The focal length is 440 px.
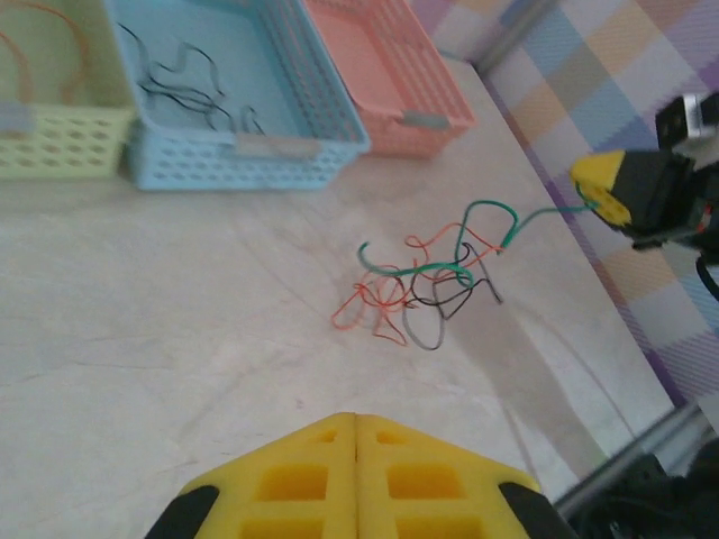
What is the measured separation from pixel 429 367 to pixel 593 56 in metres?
0.677

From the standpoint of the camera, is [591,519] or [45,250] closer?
[45,250]

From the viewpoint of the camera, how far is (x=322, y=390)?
36.7cm

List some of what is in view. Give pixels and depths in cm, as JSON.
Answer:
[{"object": "blue basket", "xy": [191, 168], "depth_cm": 35.9}]

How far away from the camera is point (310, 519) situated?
5.8cm

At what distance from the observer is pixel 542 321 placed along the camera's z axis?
0.579 metres

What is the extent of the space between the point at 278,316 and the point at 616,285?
2.167 feet

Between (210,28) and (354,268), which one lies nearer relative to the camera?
(354,268)

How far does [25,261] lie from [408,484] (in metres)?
0.326

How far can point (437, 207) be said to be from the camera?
579 millimetres

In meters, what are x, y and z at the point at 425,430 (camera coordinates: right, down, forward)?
(0.066, 0.145, 0.400)

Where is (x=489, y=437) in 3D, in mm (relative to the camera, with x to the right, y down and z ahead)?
(135, 165, 436)

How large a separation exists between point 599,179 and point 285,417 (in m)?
0.312

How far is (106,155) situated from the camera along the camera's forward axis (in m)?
0.327

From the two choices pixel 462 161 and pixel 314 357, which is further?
pixel 462 161

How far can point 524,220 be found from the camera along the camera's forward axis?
0.684m

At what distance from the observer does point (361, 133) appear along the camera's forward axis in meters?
0.427

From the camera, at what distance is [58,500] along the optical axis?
0.248 meters
